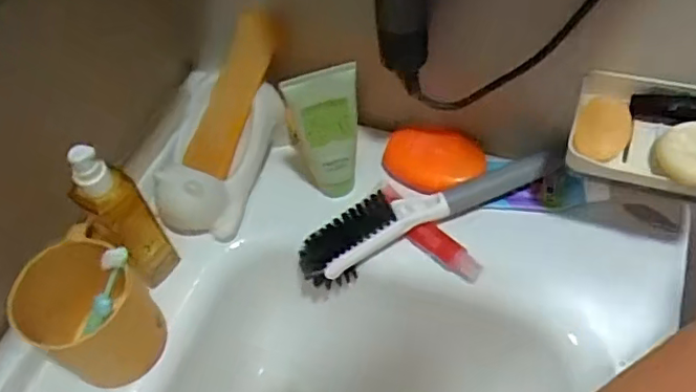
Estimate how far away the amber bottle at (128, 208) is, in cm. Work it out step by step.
Edges: (72, 145), (157, 286)
True span: about 13.1 cm
Span in the image = sqrt((157 - 72)^2 + (286 - 145)^2) = 165 px
Focal length: about 610 px
Distance = focal length * true span / span in the image = 610 * 13.1 / 165 = 48.4 cm
